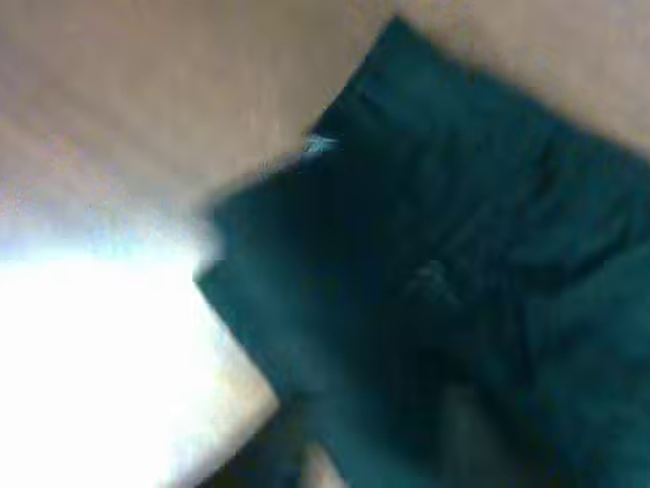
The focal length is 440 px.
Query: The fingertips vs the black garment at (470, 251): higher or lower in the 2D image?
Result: lower
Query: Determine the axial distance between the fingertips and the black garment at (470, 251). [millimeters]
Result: 173 mm
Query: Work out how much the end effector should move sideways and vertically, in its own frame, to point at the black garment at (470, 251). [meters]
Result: right by 0.05 m; down by 0.05 m
